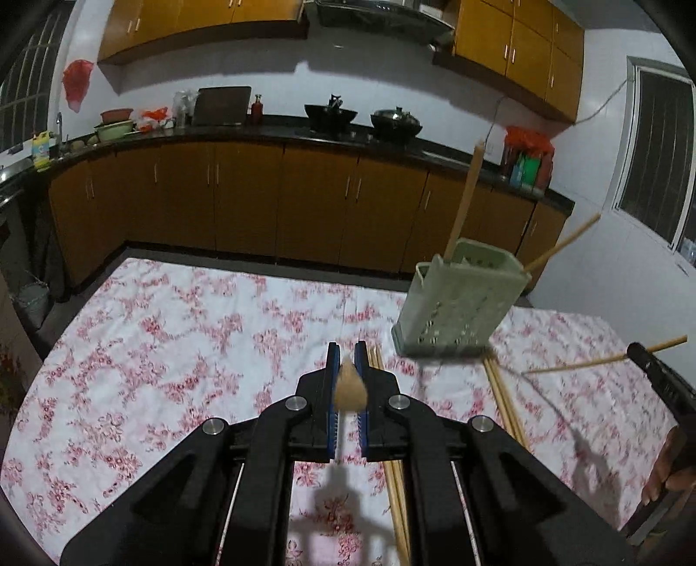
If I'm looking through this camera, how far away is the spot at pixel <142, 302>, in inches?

It's roughly 12.0 in from the lens.

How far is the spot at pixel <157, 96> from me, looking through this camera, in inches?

It's 51.9 in away.

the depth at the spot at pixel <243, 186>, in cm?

Close to 130.5 cm.

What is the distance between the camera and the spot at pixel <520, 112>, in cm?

I'd estimate 151.6 cm.

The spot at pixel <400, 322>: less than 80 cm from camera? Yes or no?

yes

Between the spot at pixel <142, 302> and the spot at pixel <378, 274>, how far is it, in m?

Looks like 1.473 m.

